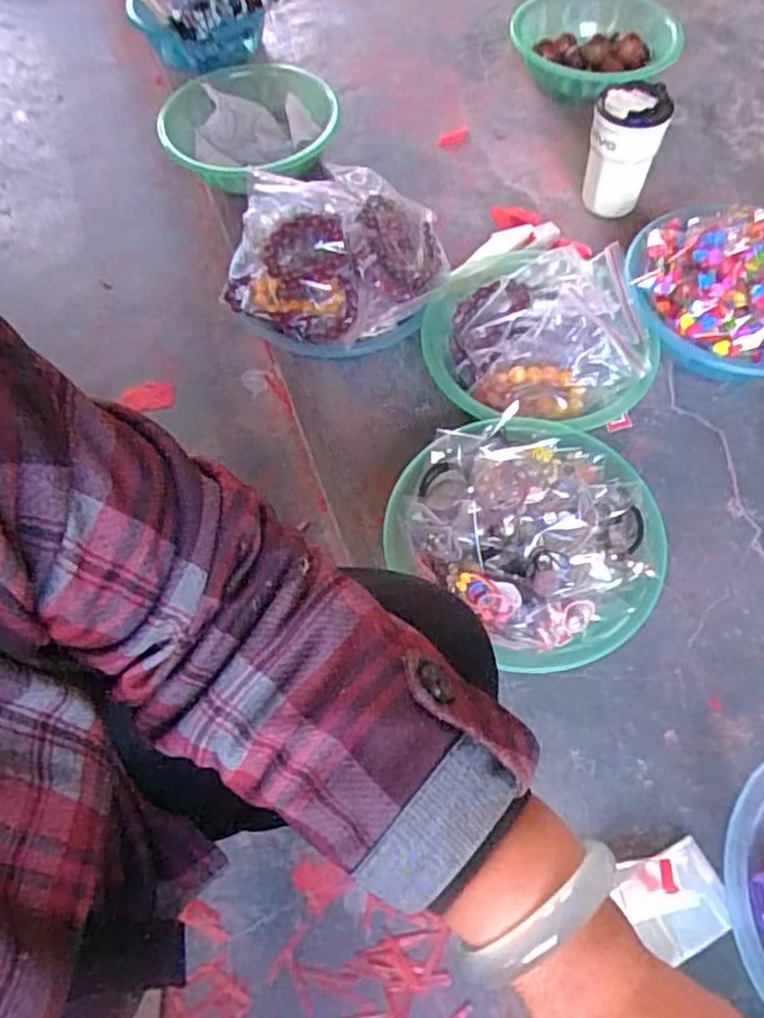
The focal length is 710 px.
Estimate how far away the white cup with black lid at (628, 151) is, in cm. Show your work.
Edges: (638, 82), (616, 219)
Real span ≈ 16.7 cm
Span in pixels = √((638 − 616)² + (219 − 82)²) = 139 px
Distance from the camera = focal length × real span ÷ span in pixels = 710 × 16.7 ÷ 139 = 85.3 cm
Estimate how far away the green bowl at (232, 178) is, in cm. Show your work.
Edges: (155, 125), (338, 125)
Real span ≈ 25.6 cm
Span in pixels = 338 − 155 = 183 px
Distance from the camera = focal length × real span ÷ span in pixels = 710 × 25.6 ÷ 183 = 99.3 cm
